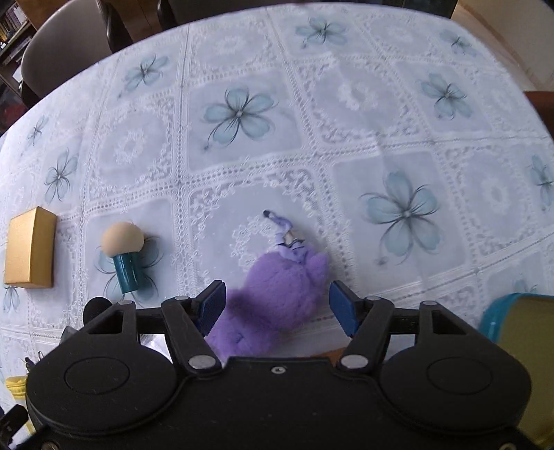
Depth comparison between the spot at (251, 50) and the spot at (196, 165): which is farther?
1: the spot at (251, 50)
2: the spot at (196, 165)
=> 1: the spot at (251, 50)
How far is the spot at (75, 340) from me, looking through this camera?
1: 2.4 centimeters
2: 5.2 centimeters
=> 2: 5.2 centimeters
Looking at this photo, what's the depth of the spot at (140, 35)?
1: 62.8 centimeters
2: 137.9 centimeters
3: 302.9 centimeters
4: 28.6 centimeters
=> 1: 62.8 centimeters
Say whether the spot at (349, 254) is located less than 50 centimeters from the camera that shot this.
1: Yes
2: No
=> 1: Yes
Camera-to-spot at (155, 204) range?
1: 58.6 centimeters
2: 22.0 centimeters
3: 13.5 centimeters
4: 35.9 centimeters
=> 2: 22.0 centimeters
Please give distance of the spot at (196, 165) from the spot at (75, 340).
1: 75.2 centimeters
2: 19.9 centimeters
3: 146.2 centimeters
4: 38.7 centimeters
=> 2: 19.9 centimeters
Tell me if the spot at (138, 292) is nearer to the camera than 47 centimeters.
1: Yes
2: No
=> 1: Yes
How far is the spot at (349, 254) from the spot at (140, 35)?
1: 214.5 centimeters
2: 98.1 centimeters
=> 2: 98.1 centimeters
